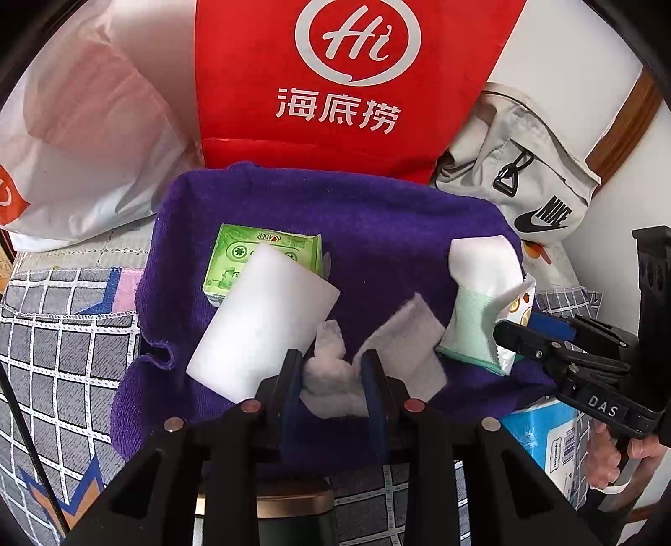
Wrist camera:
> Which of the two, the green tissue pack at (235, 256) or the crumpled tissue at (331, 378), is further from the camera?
The green tissue pack
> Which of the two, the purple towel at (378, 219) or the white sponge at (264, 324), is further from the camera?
The purple towel
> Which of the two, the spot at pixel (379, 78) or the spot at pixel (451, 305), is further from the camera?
The spot at pixel (451, 305)
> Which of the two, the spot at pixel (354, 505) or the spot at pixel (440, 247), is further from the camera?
The spot at pixel (440, 247)
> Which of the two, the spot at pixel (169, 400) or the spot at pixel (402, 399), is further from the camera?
The spot at pixel (169, 400)
